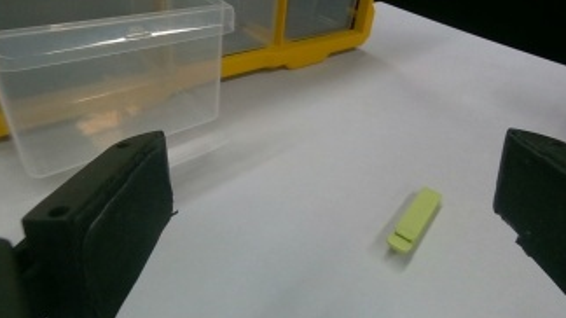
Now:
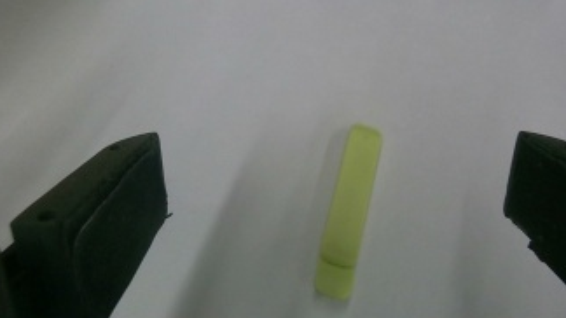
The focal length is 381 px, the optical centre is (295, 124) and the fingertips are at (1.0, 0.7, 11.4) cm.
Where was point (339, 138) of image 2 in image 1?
[412, 196]
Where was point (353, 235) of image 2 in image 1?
[417, 226]
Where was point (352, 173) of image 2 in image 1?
[419, 201]
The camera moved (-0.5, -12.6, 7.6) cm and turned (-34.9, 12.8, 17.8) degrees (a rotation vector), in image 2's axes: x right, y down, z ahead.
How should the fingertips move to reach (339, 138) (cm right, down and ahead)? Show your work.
Same point in image 1: (412, 196)
Lens distortion: small
Corrected for the turn = (412, 196) rotated by (34.9, -12.8, -17.8) degrees = (308, -72)
Parallax in y = -72 - 138 = -210 px
Pixels from centre = -72 - 124 = -196 px
Depth = (focal length * move down - pixels from centre * move ahead) / parallax = (381 * (-12.6) - (-196) * 7.6) / (-210) = (-4800.6 - (-1489.6)) / (-210) = -3311 / (-210) = 15.8 cm
Right of the camera = (x - centre x) * depth / focal length = (339 - 295) * 15.8 / 381 = 1.8 cm
Down from the camera = (y - centre y) * depth / focal length = (138 - 124) * 15.8 / 381 = 0.6 cm
From the fingertips = (right, down, depth) - fingertips = (1.8, 0.6, 15.8) - (1.0, 0.7, 11.4) = (0.8, -0.1, 4.4) cm
If I closed now, would that point be between the fingertips? no
